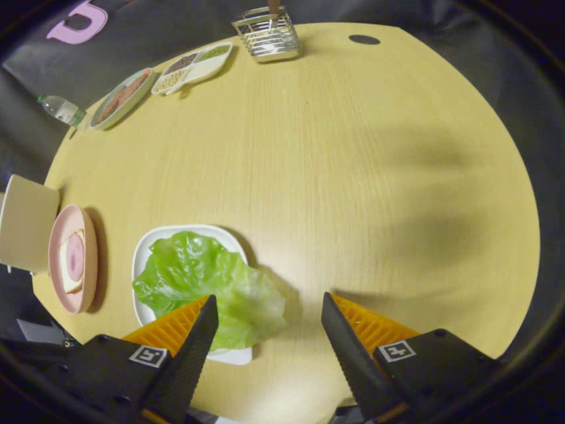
[request] How much is the distance from the leafy greens seen at 212,281 to the spot at pixel 360,257, in millimeters? Use a full sentence.
[reply] The spot at pixel 360,257 lies at a distance from the leafy greens seen at 212,281 of about 121 millimetres.
[request] Less than 100 millimetres from the camera: is that where the spot at pixel 334,179 is?
[reply] No.
[request] the depth at the round wooden table seen at 346,180, in millimeters? Use a full sentence.
[reply] Measured from the camera, the round wooden table seen at 346,180 is 182 millimetres away.
[request] Please compare the spot at pixel 164,259 and the spot at pixel 187,178 and say which is nearer to the camera. Use a full sentence.
[reply] Between the spot at pixel 164,259 and the spot at pixel 187,178, the one more in the foreground is the spot at pixel 164,259.
